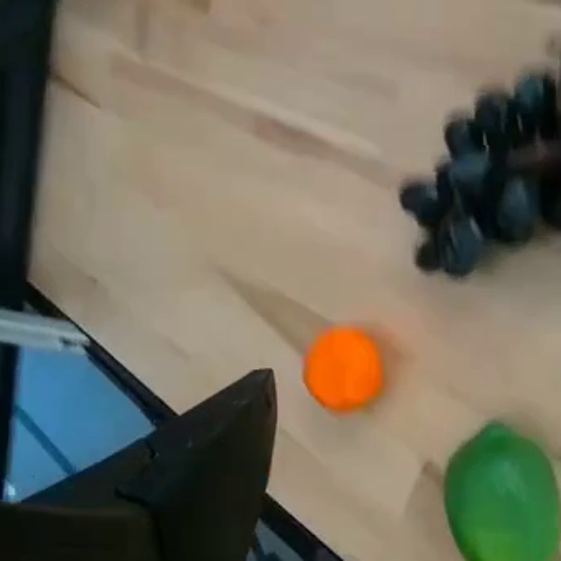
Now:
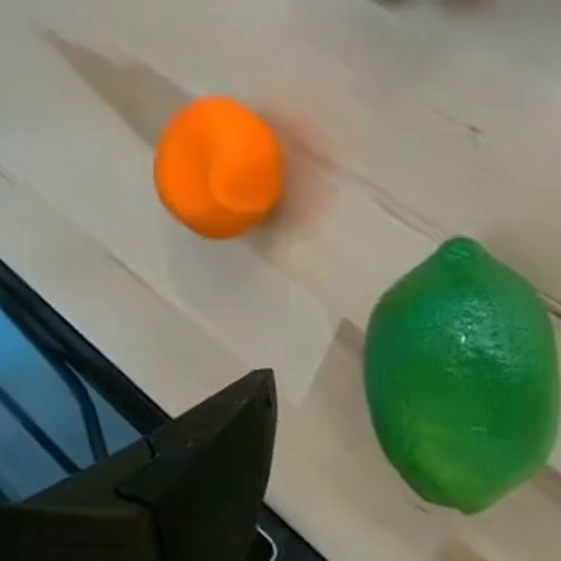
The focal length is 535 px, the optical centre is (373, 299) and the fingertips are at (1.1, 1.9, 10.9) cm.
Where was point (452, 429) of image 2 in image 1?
[498, 539]
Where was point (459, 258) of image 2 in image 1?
[497, 436]
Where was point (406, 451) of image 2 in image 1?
[473, 549]
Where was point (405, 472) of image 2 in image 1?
out of view
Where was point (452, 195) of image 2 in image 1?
[490, 389]
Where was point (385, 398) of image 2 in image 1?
[459, 517]
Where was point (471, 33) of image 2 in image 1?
[497, 297]
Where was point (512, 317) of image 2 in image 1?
[530, 470]
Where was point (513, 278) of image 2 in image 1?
[530, 446]
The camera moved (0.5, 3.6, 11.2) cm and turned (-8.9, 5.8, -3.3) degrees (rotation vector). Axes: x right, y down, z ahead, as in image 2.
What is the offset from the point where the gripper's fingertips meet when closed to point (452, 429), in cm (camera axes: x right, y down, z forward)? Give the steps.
Match in image 1: (498, 539)
Lens distortion: small
Without the rotation = (498, 539) rotated by (8.9, -5.8, 3.3) degrees = (426, 447)
Shift in x = 426 − 452 = -26 px
Pixels from centre = 426 − 373 = 53 px
Depth = (focal length × move right − pixels from centre × move ahead) ÷ shift = (535 × 0.5 − 53 × 11.2) ÷ (-26) = (267.5 − 593.6) ÷ (-26) = -326.1 ÷ (-26) = 12.5 cm
Right of the camera = (x − centre x) × depth ÷ focal length = (452 − 373) × 12.5 ÷ 535 = 1.8 cm
Down from the camera = (y − centre y) × depth ÷ focal length = (429 − 299) × 12.5 ÷ 535 = 3.0 cm
From the fingertips = (right, down, depth) − fingertips = (1.8, 3.0, 12.5) − (1.1, 1.9, 10.9) = (0.7, 1.1, 1.6) cm
If I closed now, would that point be between the fingertips? maybe
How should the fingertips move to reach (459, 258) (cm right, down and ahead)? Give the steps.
Match in image 1: (497, 436)
Lens distortion: small
Without the rotation = (497, 436) rotated by (8.9, -5.8, 3.3) degrees = (433, 354)
Shift in y = 354 − 258 = 96 px
Pixels from centre = 354 − 299 = 55 px
Depth = (focal length × move down − pixels from centre × move ahead) ÷ shift = (535 × 3.6 − 55 × 11.2) ÷ 96 = (1926 − 616) ÷ 96 = 1310 ÷ 96 = 13.6 cm
Right of the camera = (x − centre x) × depth ÷ focal length = (459 − 373) × 13.6 ÷ 535 = 2.2 cm
Down from the camera = (y − centre y) × depth ÷ focal length = (258 − 299) × 13.6 ÷ 535 = -1.0 cm
From the fingertips = (right, down, depth) − fingertips = (2.2, -1.0, 13.6) − (1.1, 1.9, 10.9) = (1.1, -2.9, 2.7) cm
If I closed now, would that point be between the fingertips? no
